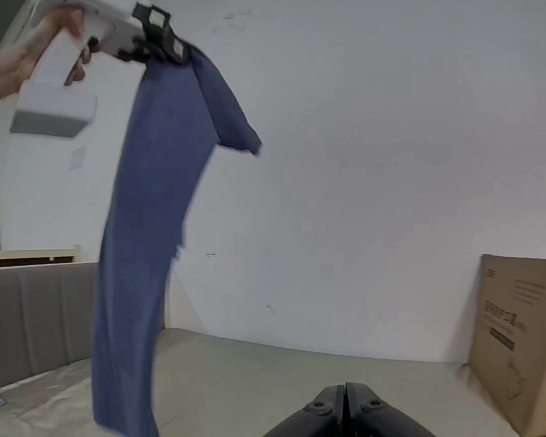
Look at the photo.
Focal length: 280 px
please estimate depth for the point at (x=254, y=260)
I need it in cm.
130.9
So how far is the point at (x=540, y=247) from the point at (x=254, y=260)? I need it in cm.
130.5
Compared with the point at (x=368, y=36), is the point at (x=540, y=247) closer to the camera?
Yes
